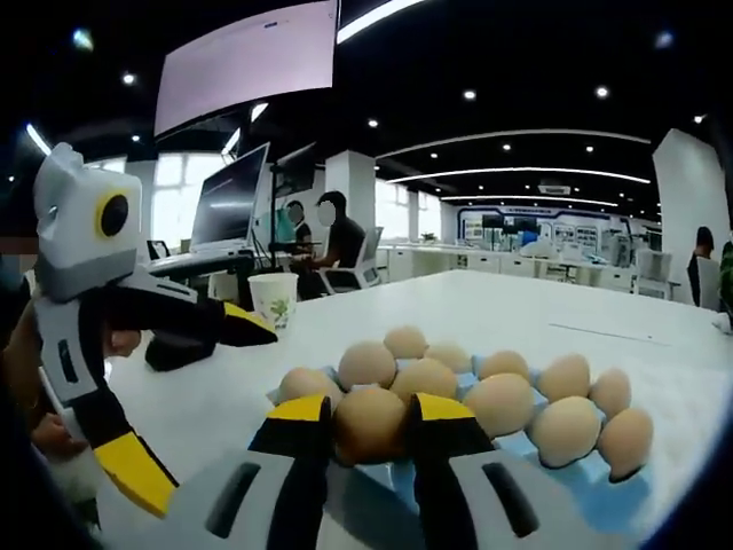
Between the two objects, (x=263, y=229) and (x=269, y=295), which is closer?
(x=269, y=295)

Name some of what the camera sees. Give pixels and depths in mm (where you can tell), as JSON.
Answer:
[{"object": "brown egg", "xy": [370, 423], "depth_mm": 101}, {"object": "blue plastic egg tray", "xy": [609, 497]}]

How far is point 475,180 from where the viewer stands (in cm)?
515.0

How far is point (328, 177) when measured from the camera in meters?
4.42

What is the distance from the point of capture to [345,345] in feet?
0.99

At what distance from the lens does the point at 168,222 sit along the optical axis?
2895mm

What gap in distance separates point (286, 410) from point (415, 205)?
5.80 m

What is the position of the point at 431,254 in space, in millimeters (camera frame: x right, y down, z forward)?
(885, -424, 3444)

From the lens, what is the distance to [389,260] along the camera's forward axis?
135.62 inches

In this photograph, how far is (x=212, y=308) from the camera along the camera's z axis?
5.41 inches

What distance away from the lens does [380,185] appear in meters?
5.38

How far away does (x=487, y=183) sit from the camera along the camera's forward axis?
5.19 m

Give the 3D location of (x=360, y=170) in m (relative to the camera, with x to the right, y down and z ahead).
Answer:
(-0.197, -2.169, 4.251)

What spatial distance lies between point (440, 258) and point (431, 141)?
2.22 meters

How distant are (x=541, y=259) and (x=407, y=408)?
2.77 metres

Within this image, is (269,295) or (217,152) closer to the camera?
(269,295)

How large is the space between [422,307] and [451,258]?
132.76 inches

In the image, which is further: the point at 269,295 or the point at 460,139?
the point at 460,139
